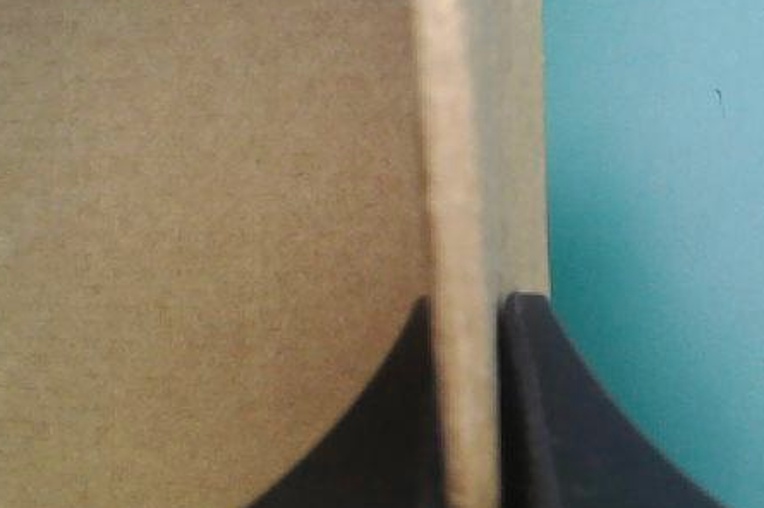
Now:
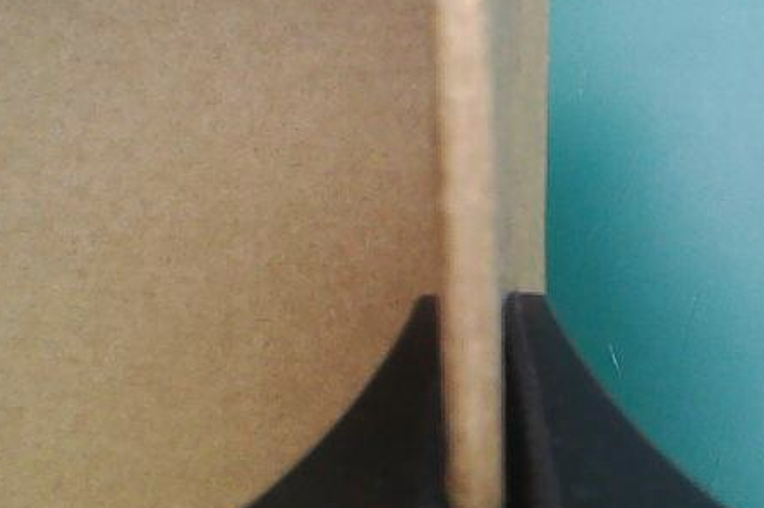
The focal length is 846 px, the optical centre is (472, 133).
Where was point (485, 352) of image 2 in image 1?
moved
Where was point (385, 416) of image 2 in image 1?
on the gripper
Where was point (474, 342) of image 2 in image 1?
moved
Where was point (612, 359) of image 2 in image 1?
hidden
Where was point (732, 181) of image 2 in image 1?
[628, 268]
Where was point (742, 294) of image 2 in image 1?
[633, 374]
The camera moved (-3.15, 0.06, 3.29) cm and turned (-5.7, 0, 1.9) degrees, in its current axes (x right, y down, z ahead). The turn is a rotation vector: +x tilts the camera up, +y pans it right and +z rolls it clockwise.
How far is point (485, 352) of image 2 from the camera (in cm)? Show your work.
Match in image 1: it moved, so can't triangulate
Depth by eye ≈ 9.2 cm
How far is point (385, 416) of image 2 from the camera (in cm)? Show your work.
Match in image 1: it moves with the camera, so can't triangulate
Depth by eye ≈ 8.6 cm
